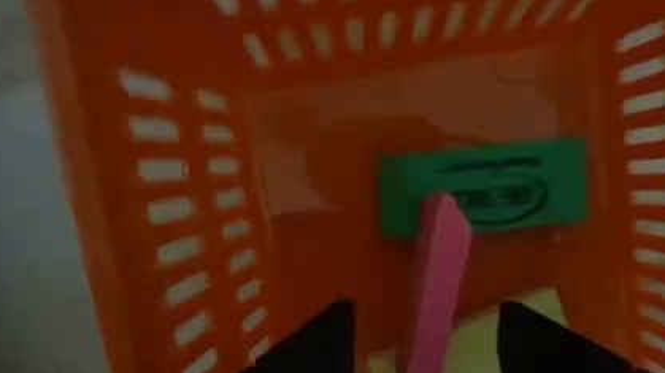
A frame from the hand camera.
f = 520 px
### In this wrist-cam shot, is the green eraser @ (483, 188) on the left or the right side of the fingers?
right

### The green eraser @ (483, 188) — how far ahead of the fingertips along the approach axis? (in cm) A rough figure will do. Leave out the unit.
2

